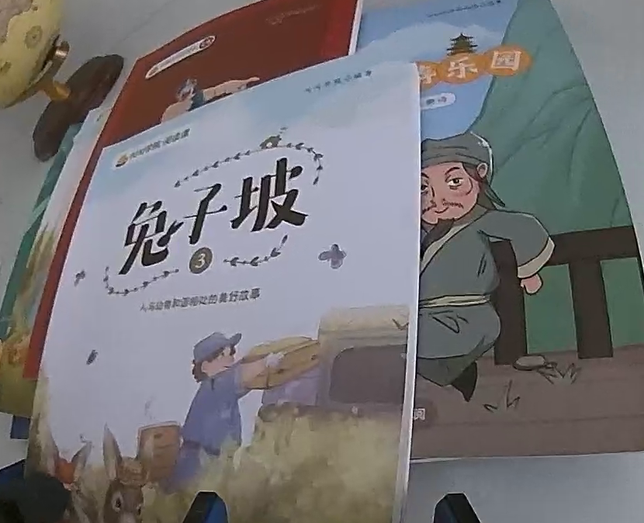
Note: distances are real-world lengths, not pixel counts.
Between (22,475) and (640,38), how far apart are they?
1.142ft

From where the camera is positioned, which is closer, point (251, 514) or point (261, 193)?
point (251, 514)

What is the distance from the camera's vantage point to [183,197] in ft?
0.62

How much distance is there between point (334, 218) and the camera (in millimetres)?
153

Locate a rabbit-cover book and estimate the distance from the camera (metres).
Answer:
(256, 330), 0.143 metres

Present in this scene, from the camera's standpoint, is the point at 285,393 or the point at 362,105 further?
the point at 362,105

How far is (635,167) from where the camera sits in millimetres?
142

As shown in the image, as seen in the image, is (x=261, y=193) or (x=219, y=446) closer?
(x=219, y=446)

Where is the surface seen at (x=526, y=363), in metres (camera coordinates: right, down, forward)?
(0.053, 0.025, 0.115)

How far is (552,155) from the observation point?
0.14 metres

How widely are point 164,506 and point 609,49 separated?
252 millimetres

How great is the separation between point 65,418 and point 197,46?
8.48 inches

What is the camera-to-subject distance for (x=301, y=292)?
0.14m

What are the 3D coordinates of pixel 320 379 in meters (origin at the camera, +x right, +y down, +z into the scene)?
(-0.001, 0.032, 0.128)

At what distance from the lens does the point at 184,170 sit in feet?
0.65

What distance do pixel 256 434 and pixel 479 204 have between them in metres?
0.10

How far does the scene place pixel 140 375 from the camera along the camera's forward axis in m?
0.15

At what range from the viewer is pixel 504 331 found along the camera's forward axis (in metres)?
0.12

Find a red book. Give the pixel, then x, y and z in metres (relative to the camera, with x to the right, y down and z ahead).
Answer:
(240, 41), at (-0.042, -0.122, 0.238)
